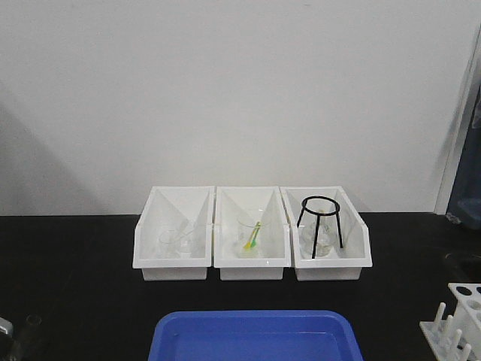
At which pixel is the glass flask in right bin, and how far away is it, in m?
(326, 244), 0.858 m
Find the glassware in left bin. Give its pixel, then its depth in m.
(172, 243), 0.875 m
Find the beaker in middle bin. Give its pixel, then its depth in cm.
(249, 227), 93.6 cm
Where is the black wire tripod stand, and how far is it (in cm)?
(313, 197), 91.4 cm
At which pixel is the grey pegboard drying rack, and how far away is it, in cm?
(465, 204), 96.8 cm
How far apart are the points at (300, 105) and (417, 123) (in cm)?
30.4
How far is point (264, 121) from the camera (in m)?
0.91
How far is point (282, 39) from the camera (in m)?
0.84
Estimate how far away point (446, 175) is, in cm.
96.8
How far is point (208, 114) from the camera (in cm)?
90.4
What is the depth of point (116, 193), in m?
0.99
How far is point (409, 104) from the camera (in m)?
0.91
